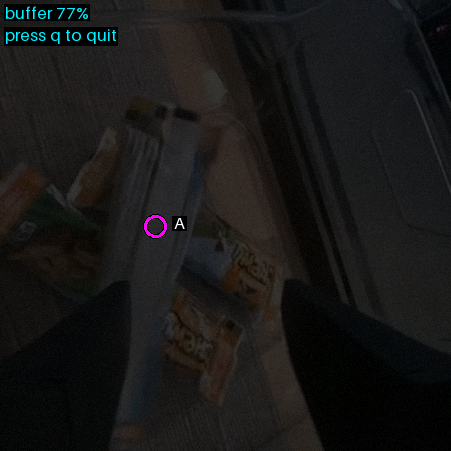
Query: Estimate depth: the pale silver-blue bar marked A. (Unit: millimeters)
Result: It's roughly 162 millimeters from the lens.
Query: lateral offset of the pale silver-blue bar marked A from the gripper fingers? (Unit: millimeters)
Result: Roughly 16 millimeters left.
